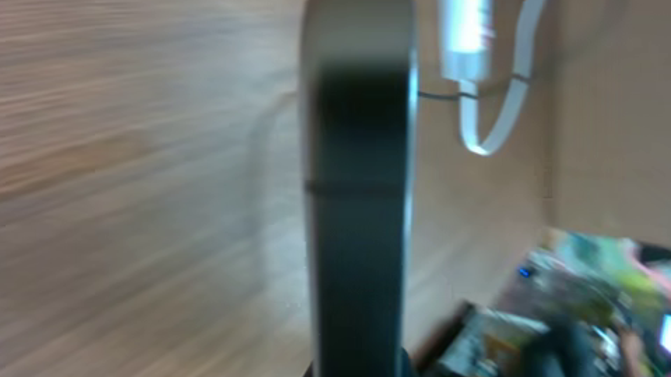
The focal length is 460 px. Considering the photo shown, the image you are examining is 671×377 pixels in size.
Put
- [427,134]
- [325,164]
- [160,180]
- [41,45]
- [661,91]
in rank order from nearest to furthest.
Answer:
[325,164] < [41,45] < [160,180] < [427,134] < [661,91]

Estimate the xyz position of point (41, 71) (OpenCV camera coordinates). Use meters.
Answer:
(-0.135, -0.054, 0.219)

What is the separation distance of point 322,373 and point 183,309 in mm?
254

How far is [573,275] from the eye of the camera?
2230 mm

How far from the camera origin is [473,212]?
59.6 centimetres

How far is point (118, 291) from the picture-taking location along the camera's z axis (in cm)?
25.6

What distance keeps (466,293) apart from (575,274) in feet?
6.371

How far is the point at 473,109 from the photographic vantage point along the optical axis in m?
0.550

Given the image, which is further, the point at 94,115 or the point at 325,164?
the point at 94,115

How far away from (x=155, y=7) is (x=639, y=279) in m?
2.404

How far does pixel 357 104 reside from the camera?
0.048 metres

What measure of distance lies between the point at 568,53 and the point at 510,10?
0.237 metres

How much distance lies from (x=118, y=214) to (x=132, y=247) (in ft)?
0.069

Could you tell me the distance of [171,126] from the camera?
0.269 m

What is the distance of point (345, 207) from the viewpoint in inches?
2.02

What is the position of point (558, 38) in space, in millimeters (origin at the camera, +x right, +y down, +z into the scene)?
(377, -254, 750)

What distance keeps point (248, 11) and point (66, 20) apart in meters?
0.107

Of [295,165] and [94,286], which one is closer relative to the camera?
[94,286]

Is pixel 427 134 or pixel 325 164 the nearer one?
pixel 325 164

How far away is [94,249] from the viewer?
0.245 meters

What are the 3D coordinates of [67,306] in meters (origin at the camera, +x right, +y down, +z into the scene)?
(-0.138, 0.061, 0.239)

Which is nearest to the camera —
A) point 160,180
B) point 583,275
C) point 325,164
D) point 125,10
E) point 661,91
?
point 325,164

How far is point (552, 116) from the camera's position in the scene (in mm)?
794
